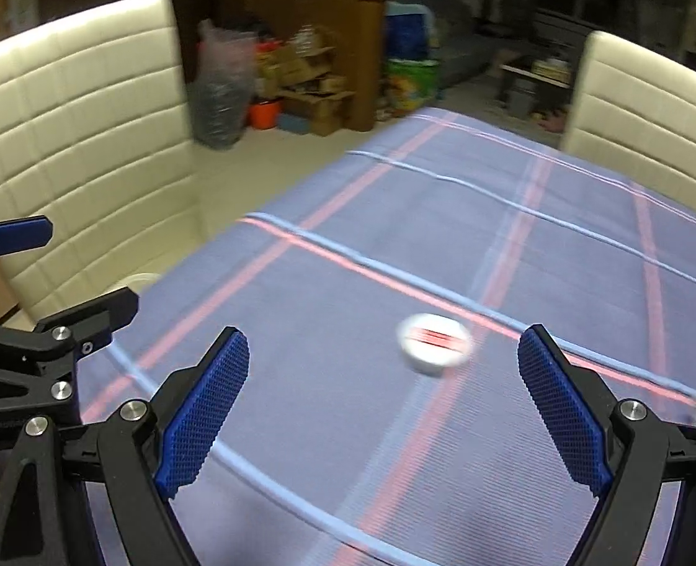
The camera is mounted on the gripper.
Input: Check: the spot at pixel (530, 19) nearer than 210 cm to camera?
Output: no
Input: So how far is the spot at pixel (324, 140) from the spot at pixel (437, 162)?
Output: Roughly 1888 mm.
